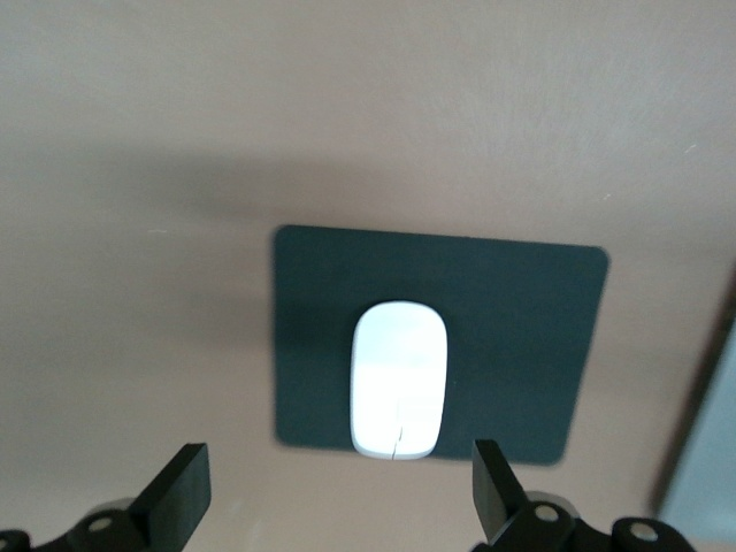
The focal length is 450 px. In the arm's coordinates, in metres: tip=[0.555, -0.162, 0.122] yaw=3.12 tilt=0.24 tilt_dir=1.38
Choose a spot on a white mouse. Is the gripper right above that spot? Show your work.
White mouse: pixel (399, 339)
Where the gripper would land: (363, 316)
Gap right in the image ≈ 0.022 m
Gap up in the image ≈ -0.016 m
Image right, in the arm's axes = (cos(yaw), sin(yaw)) = (cos(3.12), sin(3.12)) = (-1.000, 0.022)
Image up, in the arm's axes = (-sin(yaw), cos(yaw)) = (-0.022, -1.000)
Move = gap right × image right + gap up × image up = 0.022 × (-1.000, 0.022) + (-0.016) × (-0.022, -1.000) = (-0.022, 0.016) m
Goal = tip + move = (0.555, -0.162) + (-0.022, 0.016) = (0.533, -0.146) m
Distance to move = √((-0.022)² + 0.016²) = 0.027 m
Lined up (within 0.02 m)? 0.027 ≥ 0.02, so no
